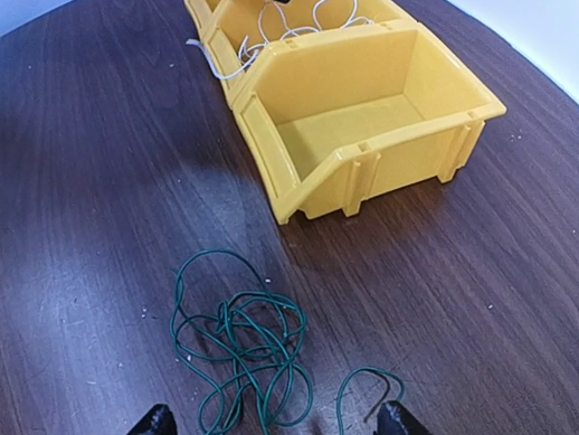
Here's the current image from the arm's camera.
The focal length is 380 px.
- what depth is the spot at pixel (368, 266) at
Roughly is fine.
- around 263 millimeters
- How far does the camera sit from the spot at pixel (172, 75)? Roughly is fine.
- around 384 millimeters
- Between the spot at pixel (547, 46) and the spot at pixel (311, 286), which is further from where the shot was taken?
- the spot at pixel (547, 46)
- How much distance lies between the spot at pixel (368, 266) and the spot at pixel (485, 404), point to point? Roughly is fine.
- around 129 millimeters
